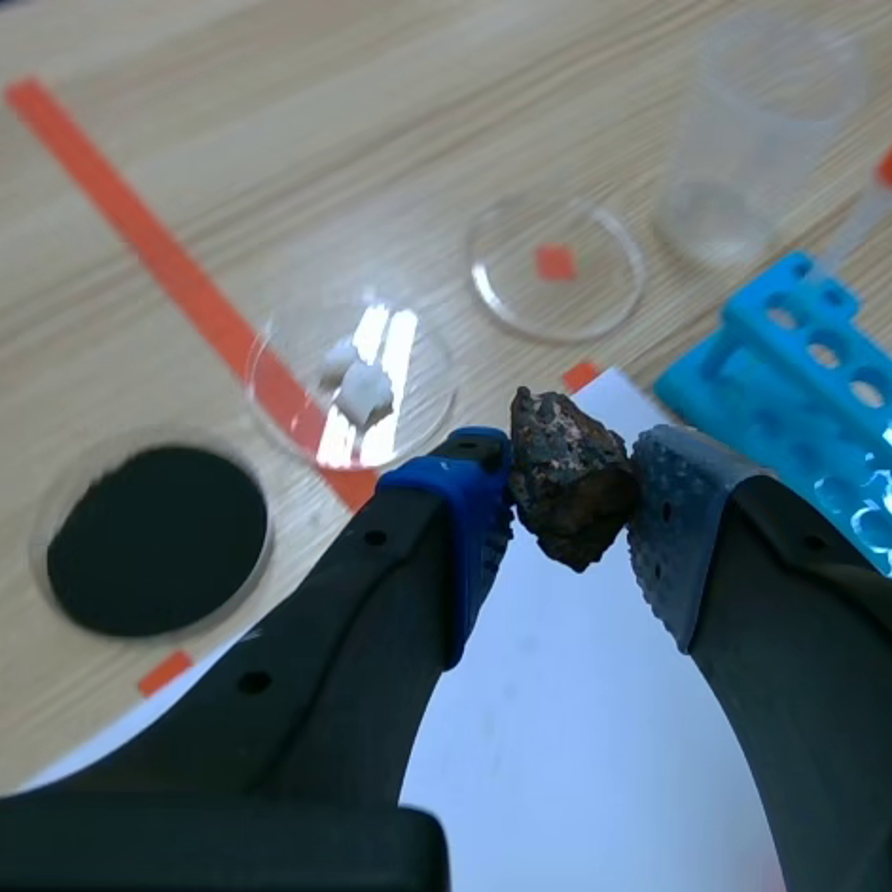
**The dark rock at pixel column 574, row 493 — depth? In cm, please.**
13.4 centimetres

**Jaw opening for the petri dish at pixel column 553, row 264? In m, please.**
0.091 metres

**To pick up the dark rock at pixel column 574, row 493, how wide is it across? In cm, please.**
2.6 centimetres

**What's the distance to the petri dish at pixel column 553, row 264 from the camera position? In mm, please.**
382 millimetres

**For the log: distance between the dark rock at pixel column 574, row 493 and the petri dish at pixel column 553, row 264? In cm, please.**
27.1 centimetres

